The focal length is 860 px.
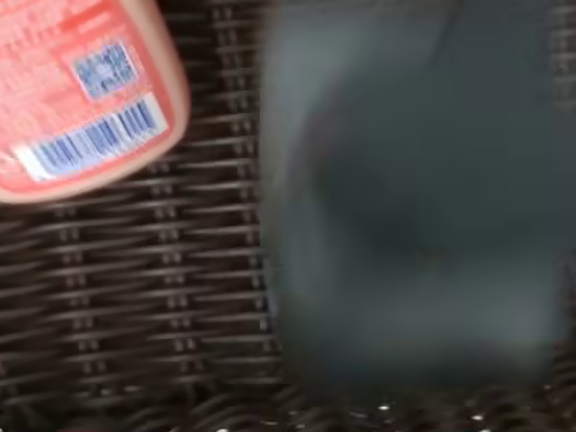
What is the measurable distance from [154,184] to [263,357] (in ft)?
0.19

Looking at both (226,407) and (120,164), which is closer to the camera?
(120,164)

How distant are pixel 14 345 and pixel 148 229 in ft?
0.16

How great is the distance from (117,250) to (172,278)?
1.7 cm

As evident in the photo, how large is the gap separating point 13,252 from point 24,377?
3.5 centimetres

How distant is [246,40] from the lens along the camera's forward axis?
0.22 meters

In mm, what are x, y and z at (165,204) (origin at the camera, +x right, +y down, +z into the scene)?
(-33, -3, 233)

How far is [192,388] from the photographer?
9.49 inches

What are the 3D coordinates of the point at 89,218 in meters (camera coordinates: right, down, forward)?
(-0.053, 0.001, 0.234)

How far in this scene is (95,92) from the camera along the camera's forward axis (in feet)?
0.62

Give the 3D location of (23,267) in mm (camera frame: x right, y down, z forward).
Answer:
(-71, 14, 236)

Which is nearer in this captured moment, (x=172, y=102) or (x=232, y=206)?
(x=172, y=102)

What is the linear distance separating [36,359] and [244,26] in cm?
10.7

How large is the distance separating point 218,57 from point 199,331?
7.5cm

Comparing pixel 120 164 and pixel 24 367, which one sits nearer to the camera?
pixel 120 164

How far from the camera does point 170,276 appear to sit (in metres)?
0.24

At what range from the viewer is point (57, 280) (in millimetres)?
238

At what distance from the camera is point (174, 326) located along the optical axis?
24.1 centimetres

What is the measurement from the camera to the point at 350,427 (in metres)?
0.23

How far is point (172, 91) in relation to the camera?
0.20 metres

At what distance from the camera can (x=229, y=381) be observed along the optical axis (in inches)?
9.51
